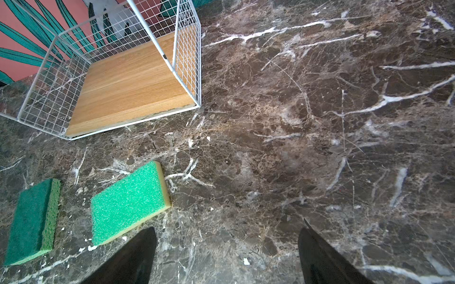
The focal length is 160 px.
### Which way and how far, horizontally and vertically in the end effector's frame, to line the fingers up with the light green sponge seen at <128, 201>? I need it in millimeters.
left by 138 mm, then down by 82 mm

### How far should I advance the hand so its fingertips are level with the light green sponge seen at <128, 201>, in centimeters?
11.2 cm

